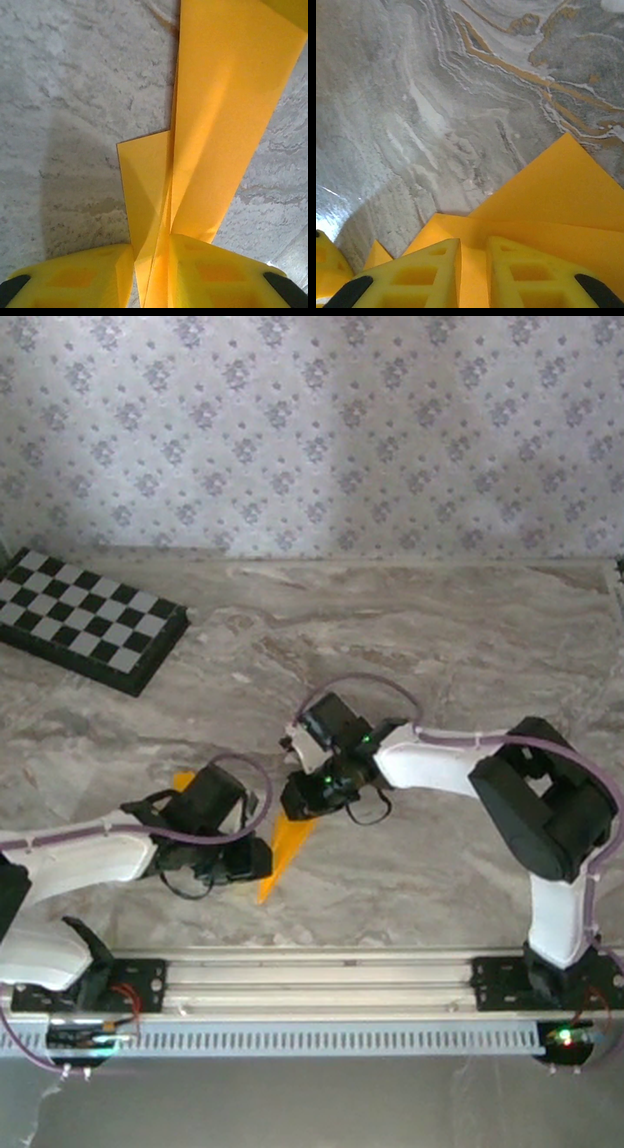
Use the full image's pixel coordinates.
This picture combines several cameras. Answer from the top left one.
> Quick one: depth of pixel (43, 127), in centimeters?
6.1 centimeters
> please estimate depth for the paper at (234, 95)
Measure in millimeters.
92 millimeters
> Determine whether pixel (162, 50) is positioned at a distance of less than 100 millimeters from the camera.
yes
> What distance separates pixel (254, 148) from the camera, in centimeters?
10.8 centimeters
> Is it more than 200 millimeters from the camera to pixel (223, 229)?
no
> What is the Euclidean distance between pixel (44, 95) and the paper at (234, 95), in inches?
2.5 inches
